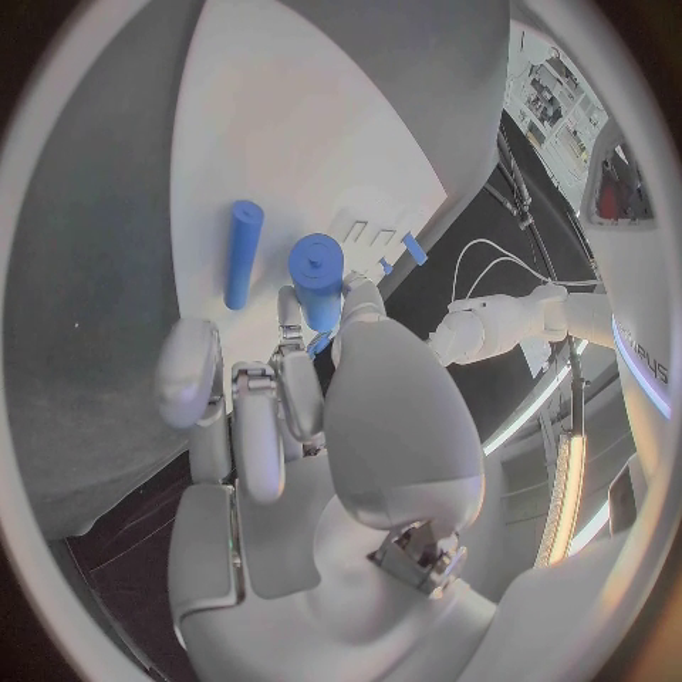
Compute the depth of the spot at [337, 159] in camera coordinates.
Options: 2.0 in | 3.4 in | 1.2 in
3.4 in
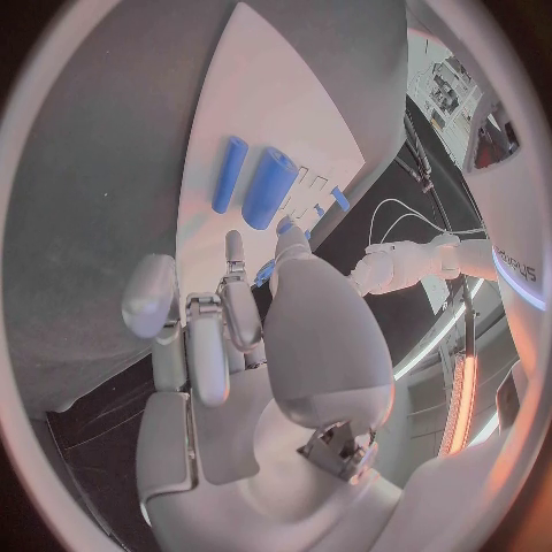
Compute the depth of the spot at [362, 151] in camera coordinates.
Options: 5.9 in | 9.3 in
9.3 in
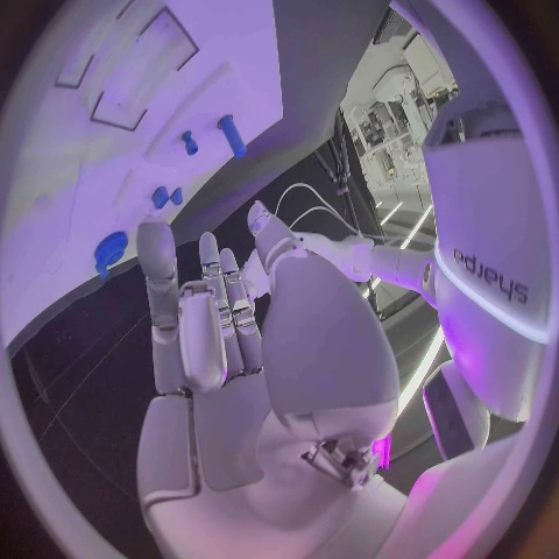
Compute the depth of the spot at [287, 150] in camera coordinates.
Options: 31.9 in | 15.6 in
15.6 in
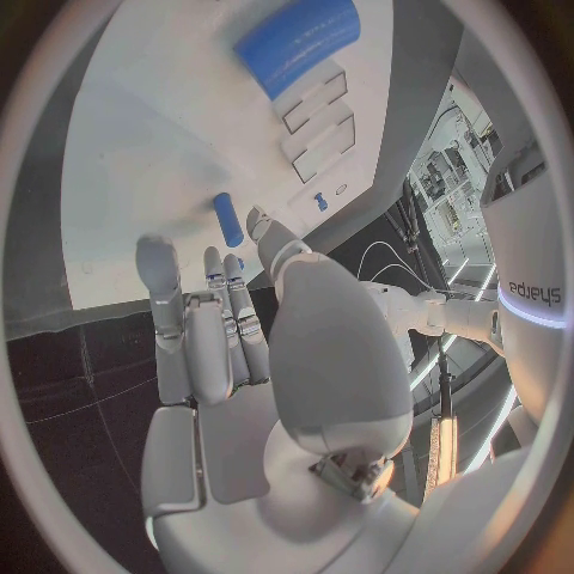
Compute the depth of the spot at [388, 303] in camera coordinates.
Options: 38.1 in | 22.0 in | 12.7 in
12.7 in
